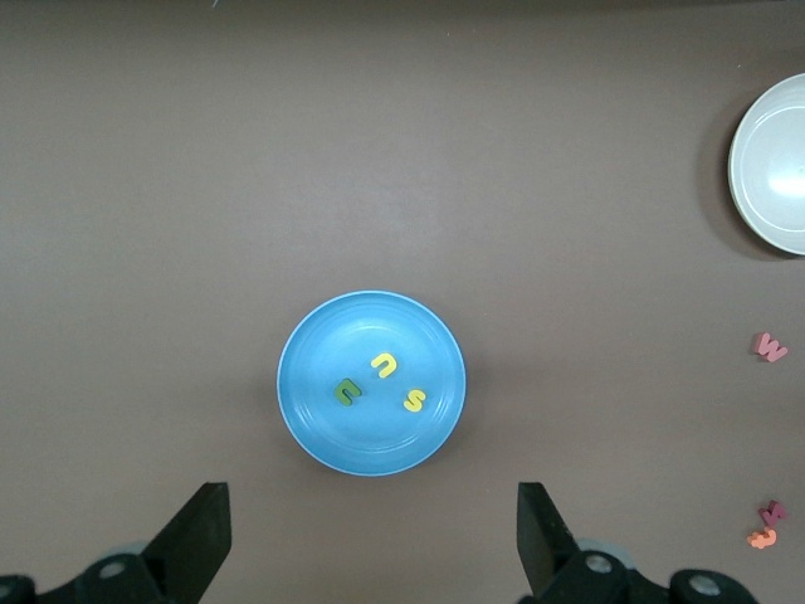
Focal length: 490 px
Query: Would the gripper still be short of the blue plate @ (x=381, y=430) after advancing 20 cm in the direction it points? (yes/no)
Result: yes
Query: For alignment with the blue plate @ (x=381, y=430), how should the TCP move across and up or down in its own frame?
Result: 1.7 cm to the left / 10.4 cm down
